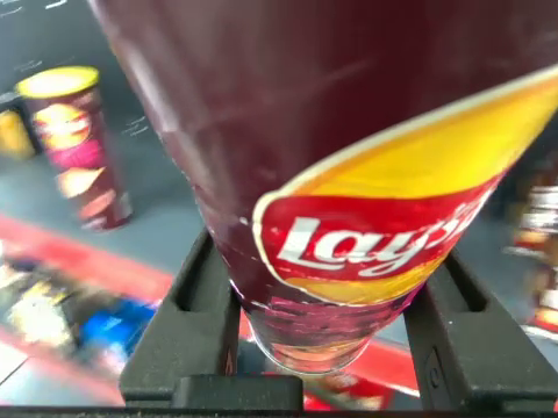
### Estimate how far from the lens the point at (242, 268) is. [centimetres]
7.1 cm

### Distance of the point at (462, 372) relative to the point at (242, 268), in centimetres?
4.5 cm

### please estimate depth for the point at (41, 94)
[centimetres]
40.3 cm

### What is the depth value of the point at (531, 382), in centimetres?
6.6 cm

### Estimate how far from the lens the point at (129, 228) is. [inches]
21.8 in

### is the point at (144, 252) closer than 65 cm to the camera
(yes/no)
yes

